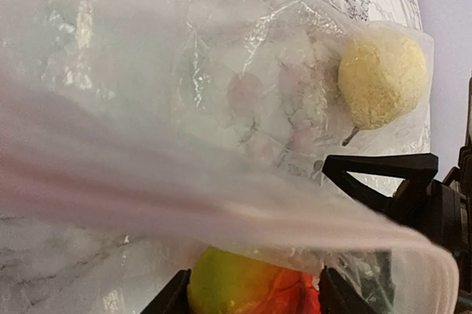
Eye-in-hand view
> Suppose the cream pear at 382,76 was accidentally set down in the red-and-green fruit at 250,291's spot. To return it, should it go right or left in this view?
right
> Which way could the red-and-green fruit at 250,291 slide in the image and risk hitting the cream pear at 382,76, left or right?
right
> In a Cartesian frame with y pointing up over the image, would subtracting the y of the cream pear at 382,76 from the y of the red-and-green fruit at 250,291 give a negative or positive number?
negative
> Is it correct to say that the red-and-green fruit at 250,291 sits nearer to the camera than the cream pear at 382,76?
yes
